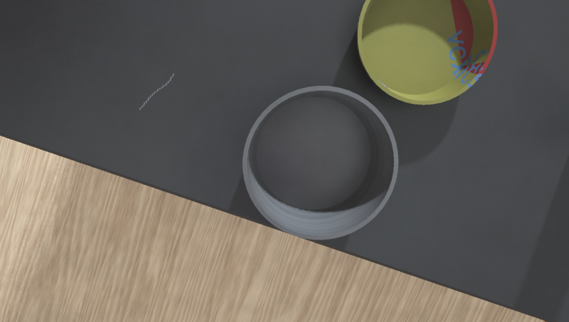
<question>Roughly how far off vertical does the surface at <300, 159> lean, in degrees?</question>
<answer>90 degrees</answer>
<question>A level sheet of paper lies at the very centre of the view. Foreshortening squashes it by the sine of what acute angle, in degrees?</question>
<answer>81 degrees</answer>
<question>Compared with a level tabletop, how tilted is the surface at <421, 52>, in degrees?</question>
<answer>0 degrees</answer>
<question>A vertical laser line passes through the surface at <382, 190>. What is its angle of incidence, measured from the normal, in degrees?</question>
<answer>88 degrees</answer>
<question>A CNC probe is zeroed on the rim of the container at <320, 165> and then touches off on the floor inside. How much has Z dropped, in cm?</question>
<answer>2.9 centimetres</answer>
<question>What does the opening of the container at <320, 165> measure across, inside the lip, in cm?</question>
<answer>5.8 centimetres</answer>
